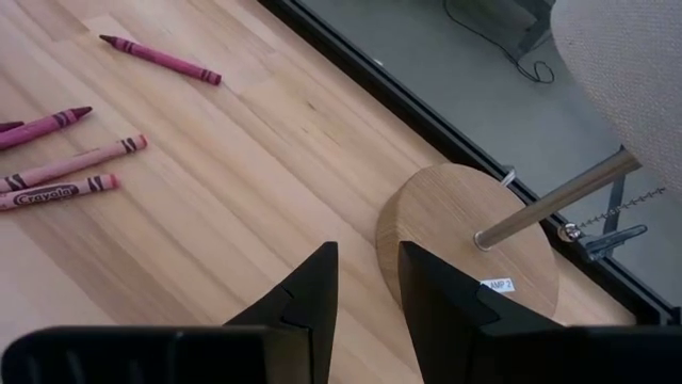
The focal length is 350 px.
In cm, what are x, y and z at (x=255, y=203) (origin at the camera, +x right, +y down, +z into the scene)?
(-5.8, 0.6, 23.8)

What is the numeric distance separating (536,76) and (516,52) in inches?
8.06

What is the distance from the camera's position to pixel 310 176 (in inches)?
10.45

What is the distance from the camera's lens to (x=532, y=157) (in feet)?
5.803

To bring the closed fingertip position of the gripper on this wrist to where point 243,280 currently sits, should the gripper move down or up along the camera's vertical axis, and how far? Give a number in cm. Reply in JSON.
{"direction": "down", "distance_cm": 3.3}

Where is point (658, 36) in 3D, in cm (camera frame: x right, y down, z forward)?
(10.8, -5.3, 11.7)

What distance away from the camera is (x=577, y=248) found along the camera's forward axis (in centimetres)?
29.2

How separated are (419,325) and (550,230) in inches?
10.57

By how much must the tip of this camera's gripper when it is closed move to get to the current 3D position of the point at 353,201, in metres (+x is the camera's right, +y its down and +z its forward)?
(0.000, -0.013, 0.157)

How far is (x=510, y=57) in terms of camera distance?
2.249m

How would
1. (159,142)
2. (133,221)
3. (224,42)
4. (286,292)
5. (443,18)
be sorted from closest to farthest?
(286,292), (133,221), (159,142), (224,42), (443,18)

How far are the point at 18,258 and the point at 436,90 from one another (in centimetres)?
183.3

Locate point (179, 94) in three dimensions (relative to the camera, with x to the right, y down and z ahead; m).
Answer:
(-0.123, -0.076, 0.263)

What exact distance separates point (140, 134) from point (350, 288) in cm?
17.3

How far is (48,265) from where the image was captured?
0.180 m

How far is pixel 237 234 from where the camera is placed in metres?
0.222

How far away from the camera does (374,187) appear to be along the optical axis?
0.281 meters

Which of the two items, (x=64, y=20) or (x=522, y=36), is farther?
(x=522, y=36)

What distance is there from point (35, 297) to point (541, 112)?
7.691ft

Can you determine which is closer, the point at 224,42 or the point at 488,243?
the point at 488,243

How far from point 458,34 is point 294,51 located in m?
2.168

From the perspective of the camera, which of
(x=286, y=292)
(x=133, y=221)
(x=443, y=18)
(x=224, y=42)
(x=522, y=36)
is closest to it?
(x=286, y=292)

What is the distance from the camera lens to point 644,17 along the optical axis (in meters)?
0.122

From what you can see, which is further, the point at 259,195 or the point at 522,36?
the point at 522,36

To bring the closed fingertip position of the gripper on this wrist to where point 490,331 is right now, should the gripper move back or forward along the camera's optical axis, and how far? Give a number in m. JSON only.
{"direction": "back", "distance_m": 0.052}

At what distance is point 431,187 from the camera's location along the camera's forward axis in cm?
25.6

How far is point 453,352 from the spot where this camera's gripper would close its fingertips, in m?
0.044
